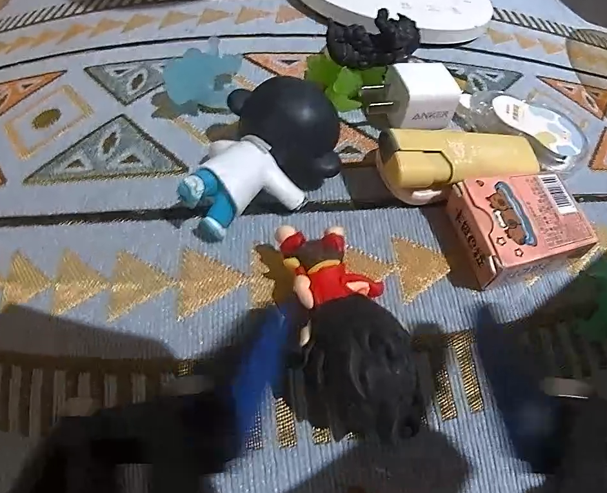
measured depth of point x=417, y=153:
5.4 inches
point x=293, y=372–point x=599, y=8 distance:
19.7 inches
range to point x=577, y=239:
5.2 inches
